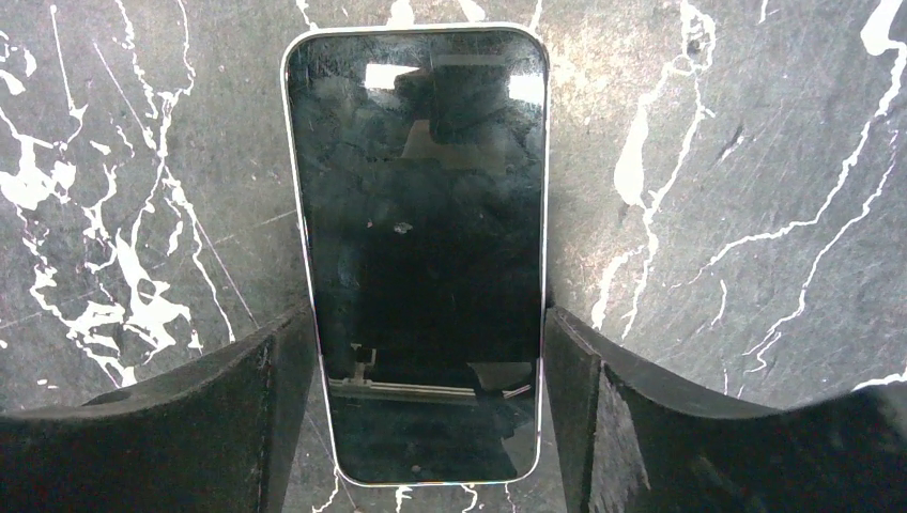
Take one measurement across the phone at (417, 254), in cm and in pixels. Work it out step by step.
Actual size ≈ 7.2 cm
Edges: (305, 258), (544, 251)
Apparent size = √((544 − 305)² + (258 − 251)²) = 239 px
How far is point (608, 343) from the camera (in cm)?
10.8
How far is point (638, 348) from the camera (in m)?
0.155
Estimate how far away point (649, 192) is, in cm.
13.8
